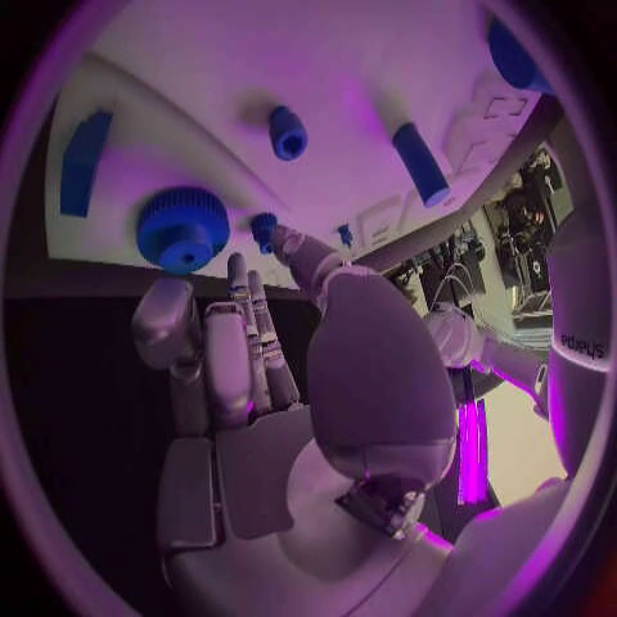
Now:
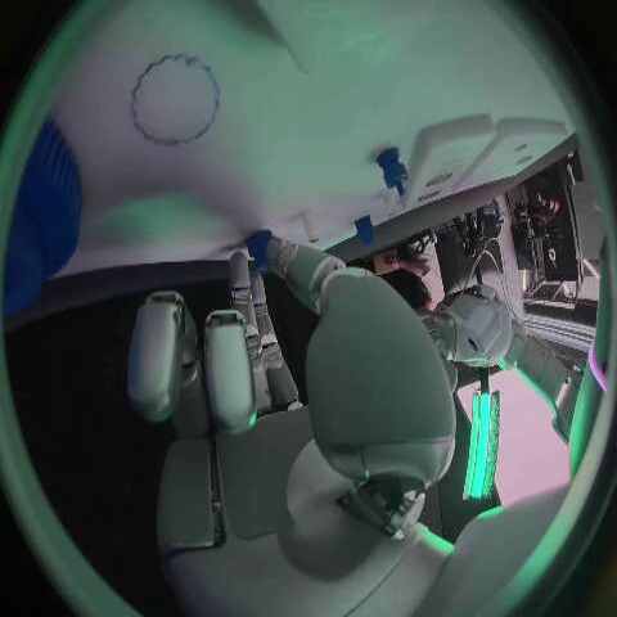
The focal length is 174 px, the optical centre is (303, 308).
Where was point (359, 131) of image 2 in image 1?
[323, 222]
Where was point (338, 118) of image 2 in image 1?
[313, 220]
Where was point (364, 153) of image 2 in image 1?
[328, 229]
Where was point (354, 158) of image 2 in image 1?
[323, 231]
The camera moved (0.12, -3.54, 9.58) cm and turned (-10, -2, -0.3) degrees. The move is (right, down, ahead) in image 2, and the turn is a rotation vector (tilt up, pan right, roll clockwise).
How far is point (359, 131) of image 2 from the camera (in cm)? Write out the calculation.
Same point in image 1: (323, 222)
Lens distortion: too large to triangulate
Depth ≈ 6.3 cm
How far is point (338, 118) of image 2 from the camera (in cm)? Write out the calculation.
Same point in image 1: (313, 220)
Lens distortion: too large to triangulate
Depth ≈ 5.4 cm
